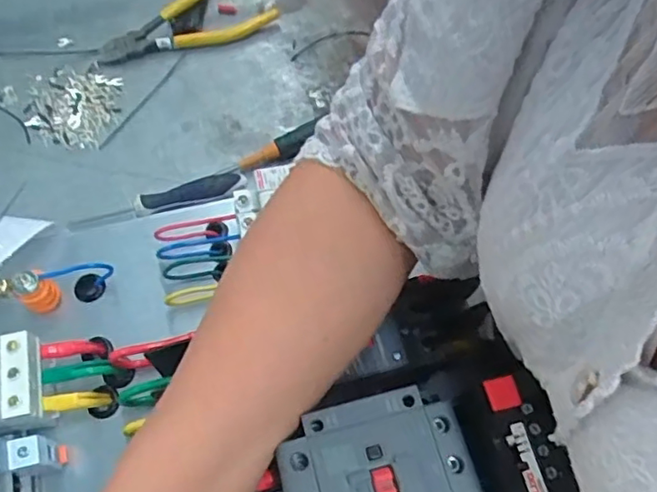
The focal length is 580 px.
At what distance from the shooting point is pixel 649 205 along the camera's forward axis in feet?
0.602

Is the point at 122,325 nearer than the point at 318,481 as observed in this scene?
No

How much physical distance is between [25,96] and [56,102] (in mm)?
29

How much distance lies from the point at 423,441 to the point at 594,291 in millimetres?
121

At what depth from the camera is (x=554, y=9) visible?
207 mm

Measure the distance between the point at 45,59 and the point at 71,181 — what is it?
13.8 centimetres

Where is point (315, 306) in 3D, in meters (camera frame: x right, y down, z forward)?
(-0.006, 0.030, 0.284)

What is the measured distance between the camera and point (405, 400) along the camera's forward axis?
295 mm

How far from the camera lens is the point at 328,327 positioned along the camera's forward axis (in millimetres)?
287

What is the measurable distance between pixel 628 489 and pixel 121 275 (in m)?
0.367

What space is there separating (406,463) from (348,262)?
101mm

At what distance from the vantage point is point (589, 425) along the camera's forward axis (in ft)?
0.704

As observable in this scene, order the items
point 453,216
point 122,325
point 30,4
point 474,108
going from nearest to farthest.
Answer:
point 474,108, point 453,216, point 122,325, point 30,4

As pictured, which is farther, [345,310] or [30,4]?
[30,4]

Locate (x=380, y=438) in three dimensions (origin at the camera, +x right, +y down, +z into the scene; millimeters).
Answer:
(26, 95, 282)

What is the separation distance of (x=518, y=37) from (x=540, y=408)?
0.552 ft

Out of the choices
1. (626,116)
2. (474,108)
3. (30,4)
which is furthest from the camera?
(30,4)

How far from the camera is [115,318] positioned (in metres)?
0.425

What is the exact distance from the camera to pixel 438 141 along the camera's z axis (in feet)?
0.822

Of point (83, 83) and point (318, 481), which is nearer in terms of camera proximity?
point (318, 481)

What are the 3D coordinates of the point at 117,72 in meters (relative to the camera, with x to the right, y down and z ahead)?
(-0.194, -0.158, 0.545)

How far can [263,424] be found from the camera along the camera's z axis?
27.5 centimetres

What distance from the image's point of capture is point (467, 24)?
0.219 metres
